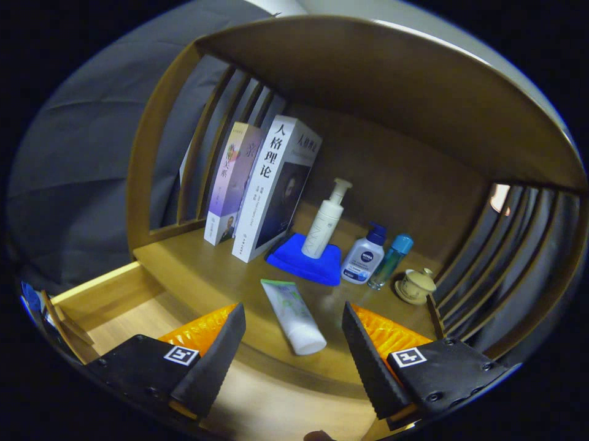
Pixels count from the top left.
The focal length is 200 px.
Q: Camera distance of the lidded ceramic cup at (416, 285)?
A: Looks like 307 millimeters.
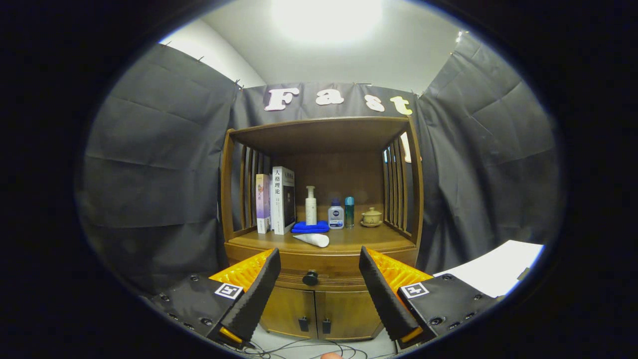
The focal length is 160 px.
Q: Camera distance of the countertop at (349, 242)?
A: Looks like 445 millimeters.
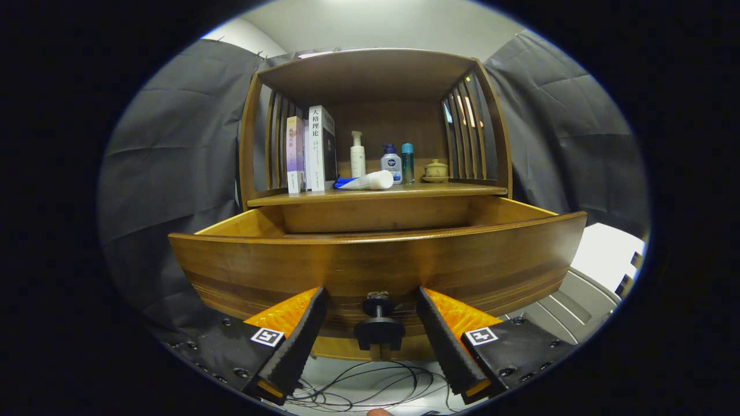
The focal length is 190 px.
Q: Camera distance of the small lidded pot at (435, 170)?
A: Looks like 530 millimeters.
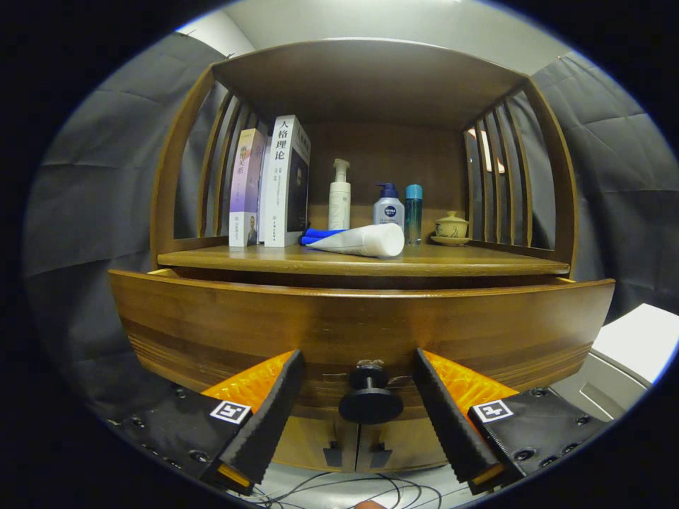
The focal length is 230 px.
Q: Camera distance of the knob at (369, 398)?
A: Looks like 105 millimeters.
